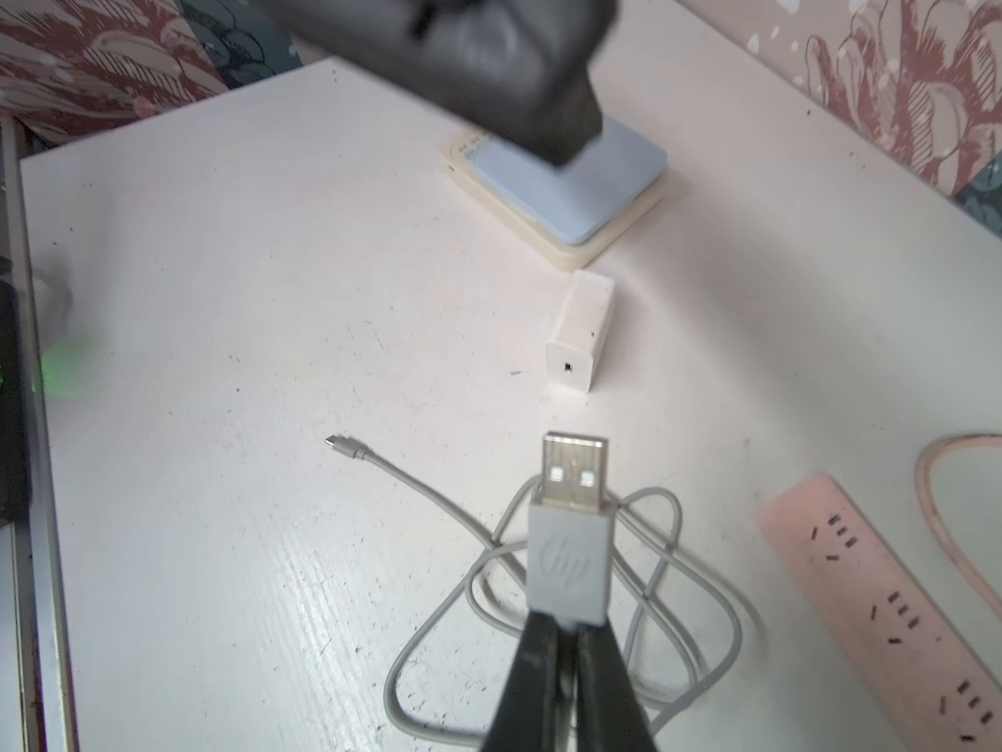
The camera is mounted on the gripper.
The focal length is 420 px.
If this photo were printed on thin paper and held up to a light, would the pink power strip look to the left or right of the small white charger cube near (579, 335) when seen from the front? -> right
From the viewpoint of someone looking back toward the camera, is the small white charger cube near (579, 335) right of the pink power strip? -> yes
